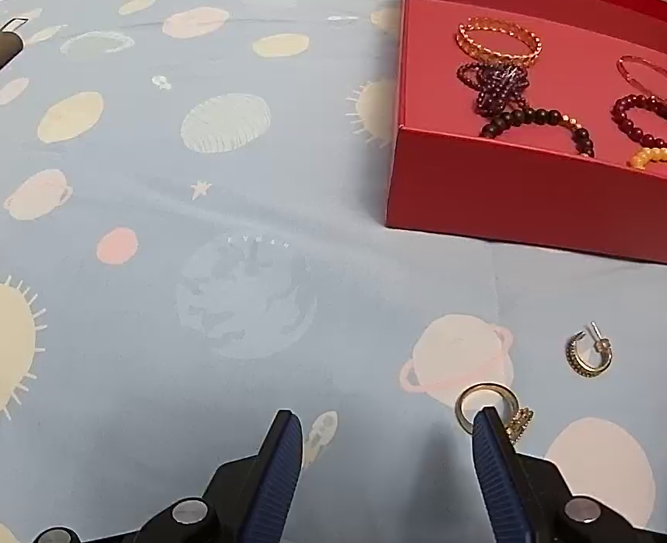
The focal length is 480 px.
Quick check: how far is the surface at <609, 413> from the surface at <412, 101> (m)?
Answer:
0.176 m
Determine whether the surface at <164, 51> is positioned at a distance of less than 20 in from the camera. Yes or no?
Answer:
Yes
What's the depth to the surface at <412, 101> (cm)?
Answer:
23.6 cm
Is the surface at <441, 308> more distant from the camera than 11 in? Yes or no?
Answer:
No
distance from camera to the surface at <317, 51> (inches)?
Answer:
10.6 in
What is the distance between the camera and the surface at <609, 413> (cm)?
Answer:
14.3 cm
